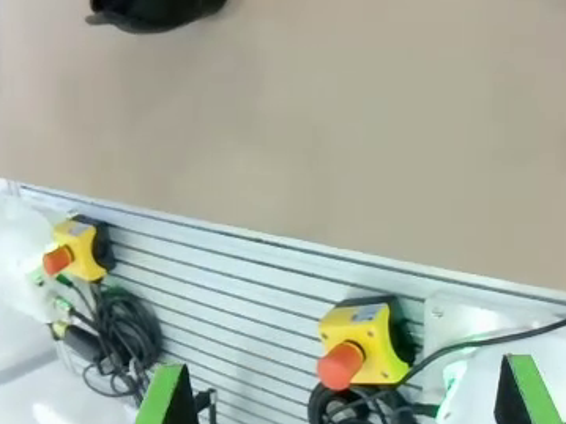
Operator: Compare pixel 486,128 with pixel 230,379: which one is closer to the camera? Format: JSON
Robot: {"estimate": "pixel 486,128"}
Operator: quick q: pixel 134,256 farther from cam than pixel 478,415? Format: JSON
Robot: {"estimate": true}
Operator: Estimate depth: pixel 216,101. [mm] Format: JSON
Robot: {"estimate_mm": 438}
Operator: What is the depth value of pixel 289,62, in mm? Format: JSON
Robot: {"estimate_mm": 387}
Operator: Is pixel 297,167 in excess of 630 mm from the lens? Format: JSON
Robot: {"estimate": false}
